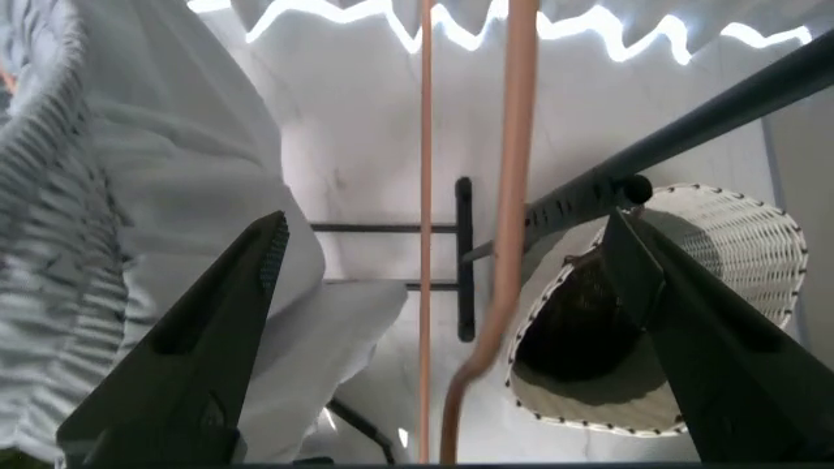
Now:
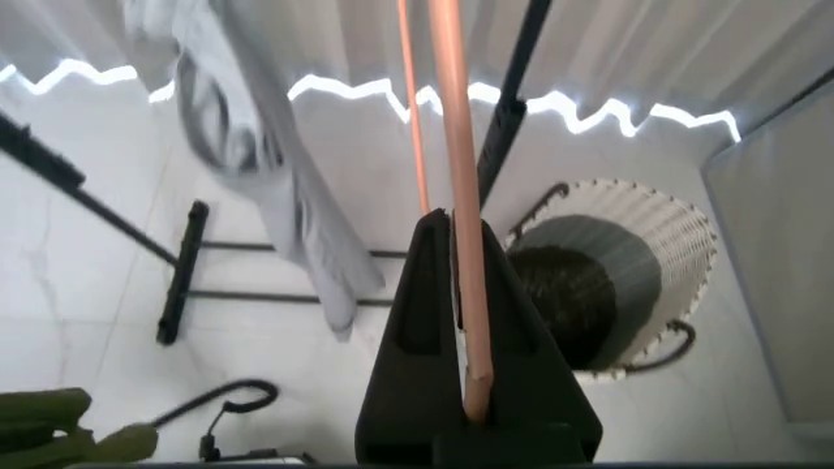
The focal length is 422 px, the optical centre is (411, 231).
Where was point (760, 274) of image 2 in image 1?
[814, 240]
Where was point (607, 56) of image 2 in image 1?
out of view
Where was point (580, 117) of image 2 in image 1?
[626, 43]
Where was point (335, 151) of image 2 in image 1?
[329, 97]
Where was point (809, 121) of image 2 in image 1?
out of view
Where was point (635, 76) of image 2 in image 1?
out of view
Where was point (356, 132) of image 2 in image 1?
[352, 69]
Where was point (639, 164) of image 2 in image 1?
[689, 102]
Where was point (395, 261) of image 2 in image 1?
[409, 235]
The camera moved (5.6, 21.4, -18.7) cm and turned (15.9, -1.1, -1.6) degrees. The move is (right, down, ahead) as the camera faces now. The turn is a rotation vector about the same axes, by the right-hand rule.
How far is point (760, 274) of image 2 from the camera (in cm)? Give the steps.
In image 1: (814, 240)
Lens distortion: too large to triangulate
Estimated depth ≈ 116.6 cm
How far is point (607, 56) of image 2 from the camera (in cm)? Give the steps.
In image 1: out of view, so can't triangulate
Estimated depth ≈ 125.1 cm
